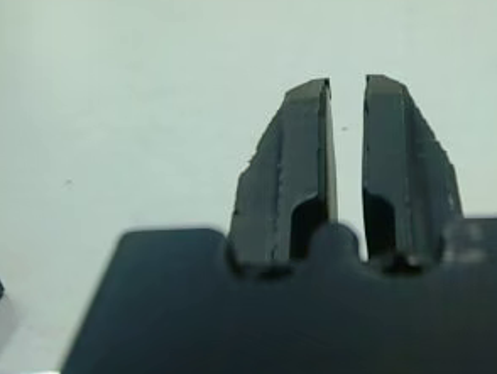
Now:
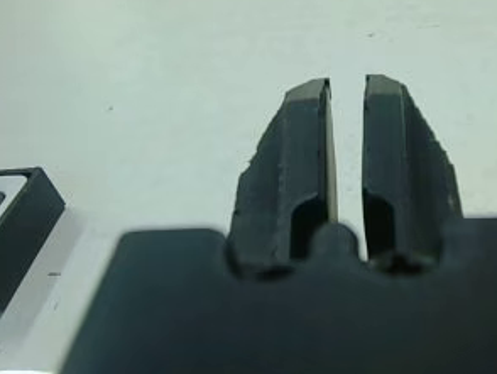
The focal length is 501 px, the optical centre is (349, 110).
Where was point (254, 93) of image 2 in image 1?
[224, 179]
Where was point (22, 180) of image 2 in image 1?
out of view
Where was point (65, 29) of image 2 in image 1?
[33, 83]
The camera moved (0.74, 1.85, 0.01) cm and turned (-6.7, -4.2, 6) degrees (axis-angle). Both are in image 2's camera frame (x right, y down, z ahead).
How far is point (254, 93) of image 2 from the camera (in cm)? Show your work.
Same point in image 1: (224, 179)
Lens distortion: small
Without the rotation = (224, 179) rotated by (6.7, 4.2, -6) degrees = (268, 130)
Shift in y = 130 − 93 = 37 px
Pixels from centre = 130 − 110 = 20 px
Depth = (focal length × move down − pixels from centre × move ahead) / shift = (501 × 1.85 − 20 × 0.01) / 37 = (926.85 − 0.2) / 37 = 926.65 / 37 = 25.0 cm
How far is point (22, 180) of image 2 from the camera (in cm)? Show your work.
Same point in image 1: out of view, so can't triangulate
Depth ≈ 18.4 cm
